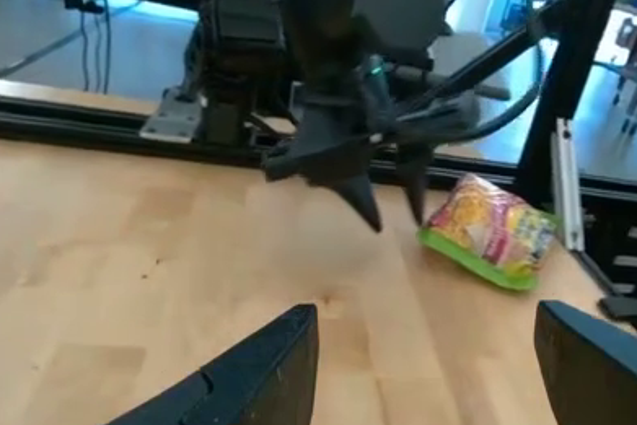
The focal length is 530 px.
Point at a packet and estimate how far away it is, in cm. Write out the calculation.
Pixel: (489, 230)
Opposite edges: (441, 205), (541, 260)
Size in the image = sqrt((541 - 441)^2 + (260 - 205)^2) = 114 px
Physical size: about 10.2 cm
Depth = focal length * physical size / size in the image = 530 * 10.2 / 114 = 47.4 cm
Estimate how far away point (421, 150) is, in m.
0.40
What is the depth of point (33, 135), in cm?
51.9
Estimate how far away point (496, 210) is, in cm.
48.6
